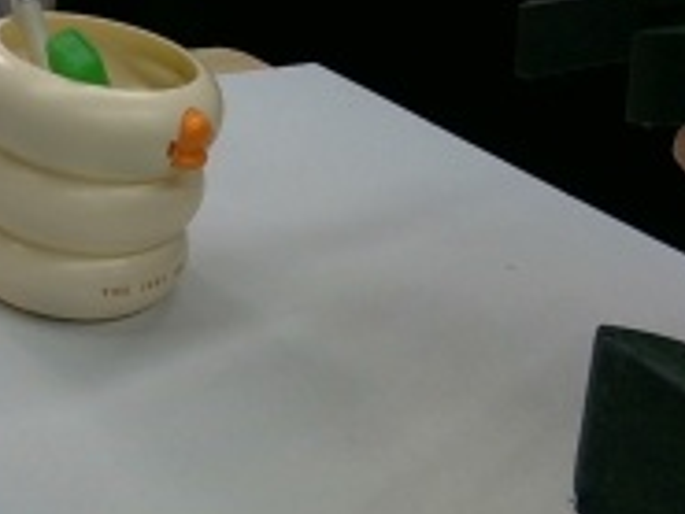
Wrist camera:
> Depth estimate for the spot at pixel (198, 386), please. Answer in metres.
Maybe 0.308 m.
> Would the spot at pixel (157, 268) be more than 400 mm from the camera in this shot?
No
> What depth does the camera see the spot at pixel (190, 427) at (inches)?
11.3 in.
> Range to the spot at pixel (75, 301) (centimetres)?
Approximately 30.3 cm.
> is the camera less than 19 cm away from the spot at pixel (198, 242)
No
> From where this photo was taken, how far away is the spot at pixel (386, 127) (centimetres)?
About 63.8 cm.
